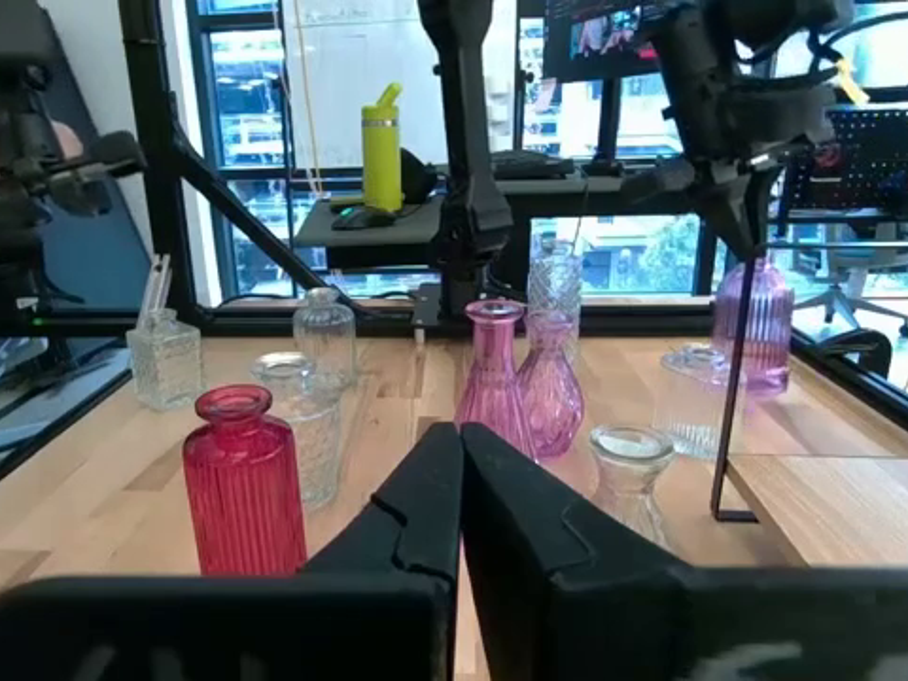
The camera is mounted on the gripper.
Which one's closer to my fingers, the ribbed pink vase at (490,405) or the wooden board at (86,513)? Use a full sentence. Considering the ribbed pink vase at (490,405) and the wooden board at (86,513), the one nearest the gripper tips turns out to be the ribbed pink vase.
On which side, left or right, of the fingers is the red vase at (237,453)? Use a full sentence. To reach the red vase at (237,453), the hand has to go left.
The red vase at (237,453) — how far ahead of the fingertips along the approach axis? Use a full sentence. Measured along the approach axis, the fingertips are short of the red vase at (237,453) by 143 millimetres.
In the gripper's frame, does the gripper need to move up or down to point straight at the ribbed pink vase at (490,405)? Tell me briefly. It's down.
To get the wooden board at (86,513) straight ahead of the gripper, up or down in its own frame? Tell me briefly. Go down.
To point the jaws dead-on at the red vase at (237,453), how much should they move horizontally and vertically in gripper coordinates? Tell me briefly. It's 86 millimetres to the left and 86 millimetres down.
